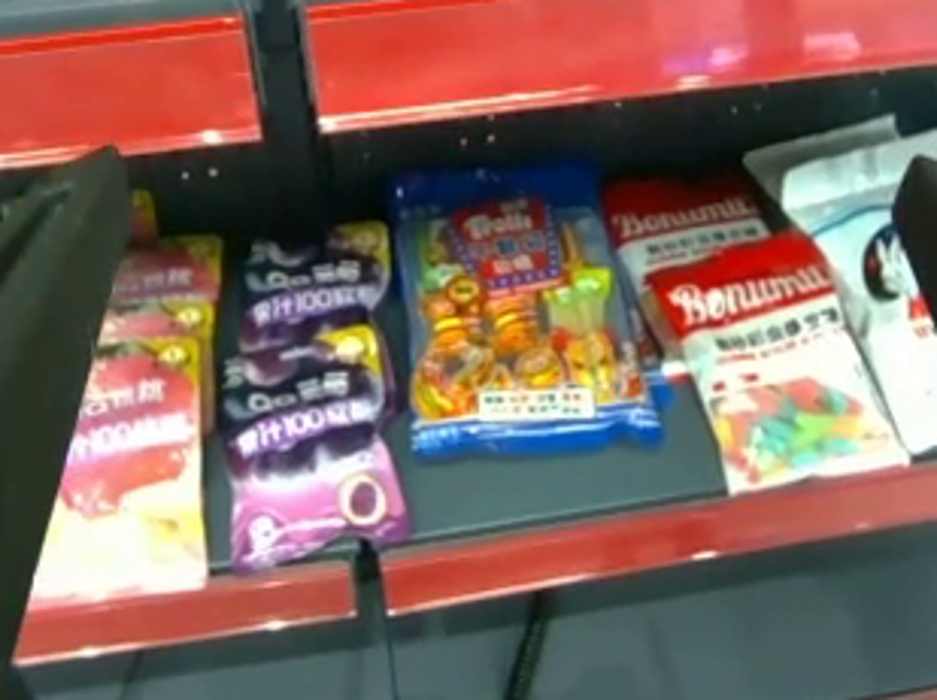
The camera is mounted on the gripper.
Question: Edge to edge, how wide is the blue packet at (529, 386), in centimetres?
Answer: 15.4 centimetres

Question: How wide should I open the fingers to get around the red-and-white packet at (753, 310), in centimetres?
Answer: 10.8 centimetres

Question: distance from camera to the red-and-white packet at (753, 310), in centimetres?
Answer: 67.3 centimetres

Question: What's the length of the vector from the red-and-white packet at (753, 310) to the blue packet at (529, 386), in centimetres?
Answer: 16.5 centimetres

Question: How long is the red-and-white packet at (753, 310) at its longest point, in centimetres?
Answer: 16.3 centimetres

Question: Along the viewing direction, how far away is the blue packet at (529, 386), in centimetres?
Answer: 64.4 centimetres

